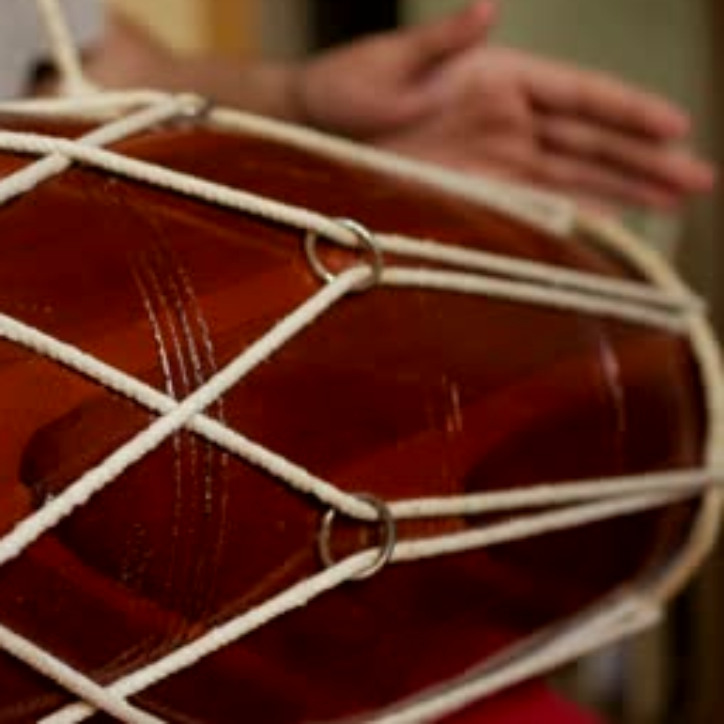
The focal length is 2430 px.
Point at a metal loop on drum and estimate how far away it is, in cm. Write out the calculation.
Pixel: (384, 536)
Edge pixels: (316, 547), (395, 528)
Span in the image = sqrt((395 - 316)^2 + (547 - 528)^2) = 81 px
Physical span ≈ 2.7 cm
Distance from the camera = focal length * physical span / span in the image = 2430 * 2.7 / 81 = 81.0 cm
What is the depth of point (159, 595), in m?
0.771
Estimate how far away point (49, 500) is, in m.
0.736
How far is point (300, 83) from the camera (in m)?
1.120
